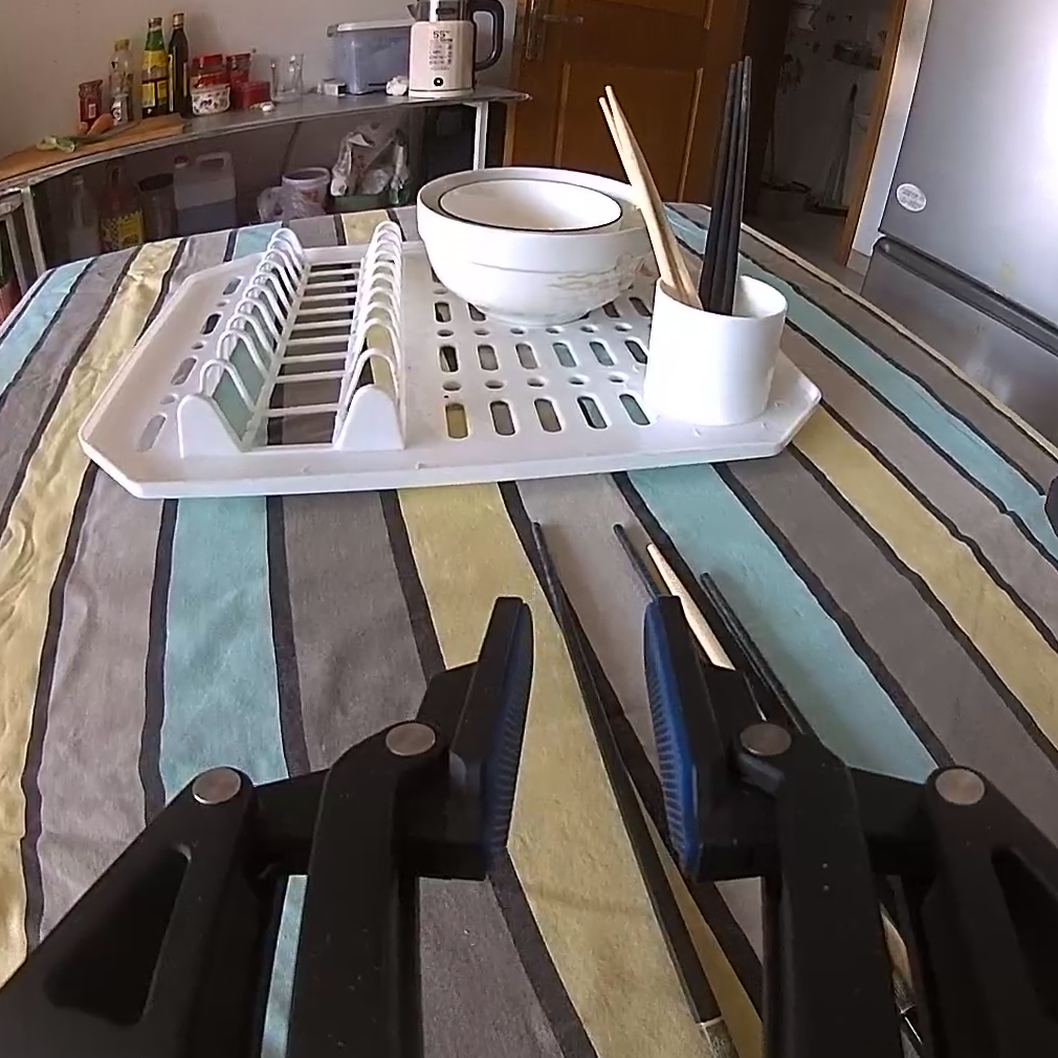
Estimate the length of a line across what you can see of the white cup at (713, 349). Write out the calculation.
Actual size ≈ 6.4 cm
Edge pixels: (649, 341), (776, 357)
Apparent size = √((776 - 649)² + (357 - 341)²) = 128 px
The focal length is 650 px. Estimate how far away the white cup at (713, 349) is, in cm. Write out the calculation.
Depth = focal length · actual size / apparent size = 650 · 6.4 / 128 = 32.5 cm
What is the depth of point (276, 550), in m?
0.237
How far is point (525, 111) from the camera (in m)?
1.449
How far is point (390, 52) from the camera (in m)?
1.271
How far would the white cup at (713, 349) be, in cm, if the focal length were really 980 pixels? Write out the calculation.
Depth = focal length · actual size / apparent size = 980 · 6.4 / 128 = 49.0 cm
